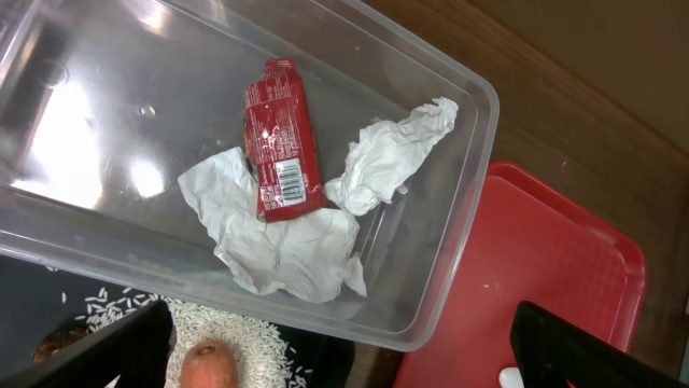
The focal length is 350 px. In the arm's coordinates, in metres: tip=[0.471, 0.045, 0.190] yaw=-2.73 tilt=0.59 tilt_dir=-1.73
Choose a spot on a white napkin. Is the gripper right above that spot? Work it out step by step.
White napkin: at (287, 254)
Going straight down, the gripper lands at: (264, 250)
Gap right in the picture: about 0.019 m
Gap up in the picture: about -0.005 m
Picture right, in the arm's axes = (cos(yaw), sin(yaw)) = (cos(-2.73), sin(-2.73)) = (-0.916, -0.400)
Picture up, in the arm's axes = (-sin(yaw), cos(yaw)) = (0.400, -0.916)
Move = gap right * picture right + gap up * picture up = 0.019 * (-0.916, -0.400) + (-0.005) * (0.400, -0.916) = (-0.019, -0.003) m
Target = tip + move = (0.471, 0.045) + (-0.019, -0.003) = (0.452, 0.042) m
Distance to move = sqrt((-0.019)^2 + (-0.003)^2) = 0.019 m
Lined up (within 0.02 m)? 0.019 < 0.02, so yes
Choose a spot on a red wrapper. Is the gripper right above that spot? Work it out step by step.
Red wrapper: at (278, 134)
Going straight down, the gripper lands at: (264, 250)
Gap right in the picture: about 0.008 m
Gap up in the picture: about 0.083 m
Picture right, in the arm's axes = (cos(yaw), sin(yaw)) = (cos(-2.73), sin(-2.73)) = (-0.916, -0.400)
Picture up, in the arm's axes = (-sin(yaw), cos(yaw)) = (0.400, -0.916)
Move = gap right * picture right + gap up * picture up = 0.008 * (-0.916, -0.400) + 0.083 * (0.400, -0.916) = (0.026, -0.079) m
Target = tip + move = (0.471, 0.045) + (0.026, -0.079) = (0.497, -0.034) m
Distance to move = sqrt(0.026^2 + (-0.079)^2) = 0.083 m
Lined up (within 0.02 m)? 0.083 >= 0.02, so no
